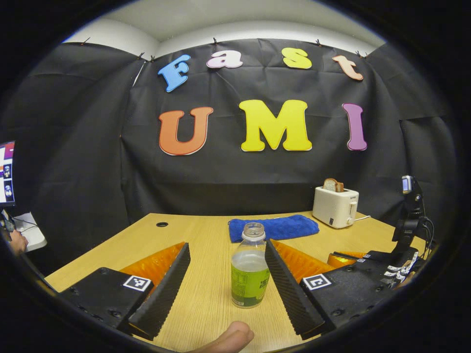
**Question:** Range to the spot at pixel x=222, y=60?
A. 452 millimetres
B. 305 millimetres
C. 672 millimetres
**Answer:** C. 672 millimetres

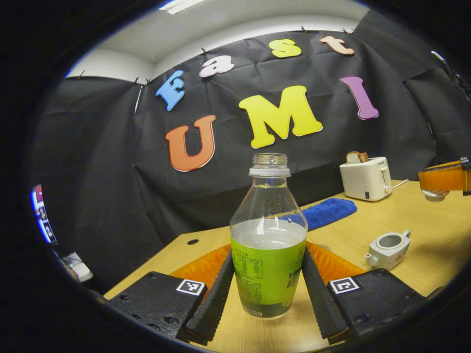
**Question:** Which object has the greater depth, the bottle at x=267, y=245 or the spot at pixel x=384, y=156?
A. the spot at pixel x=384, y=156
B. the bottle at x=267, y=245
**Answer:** A. the spot at pixel x=384, y=156

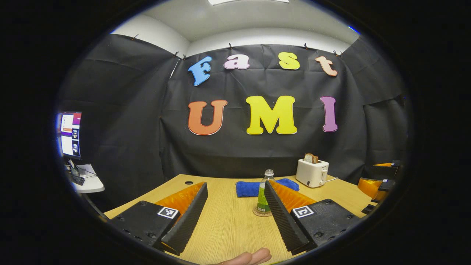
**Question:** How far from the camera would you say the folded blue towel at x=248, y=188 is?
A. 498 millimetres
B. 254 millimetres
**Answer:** A. 498 millimetres

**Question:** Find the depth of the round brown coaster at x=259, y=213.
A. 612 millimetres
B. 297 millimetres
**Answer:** B. 297 millimetres

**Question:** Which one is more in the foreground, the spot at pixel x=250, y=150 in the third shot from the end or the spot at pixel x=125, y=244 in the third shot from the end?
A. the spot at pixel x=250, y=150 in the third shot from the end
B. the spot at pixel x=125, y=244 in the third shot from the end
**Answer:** B. the spot at pixel x=125, y=244 in the third shot from the end

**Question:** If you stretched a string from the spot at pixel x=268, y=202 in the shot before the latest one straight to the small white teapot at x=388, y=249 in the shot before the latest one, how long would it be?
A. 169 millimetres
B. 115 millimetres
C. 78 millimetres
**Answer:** A. 169 millimetres

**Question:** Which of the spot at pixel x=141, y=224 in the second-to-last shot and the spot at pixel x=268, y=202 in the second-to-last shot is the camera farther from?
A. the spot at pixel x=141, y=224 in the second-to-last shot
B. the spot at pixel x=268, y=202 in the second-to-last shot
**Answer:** A. the spot at pixel x=141, y=224 in the second-to-last shot

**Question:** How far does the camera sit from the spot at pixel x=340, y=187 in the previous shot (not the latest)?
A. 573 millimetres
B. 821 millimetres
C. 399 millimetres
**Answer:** A. 573 millimetres

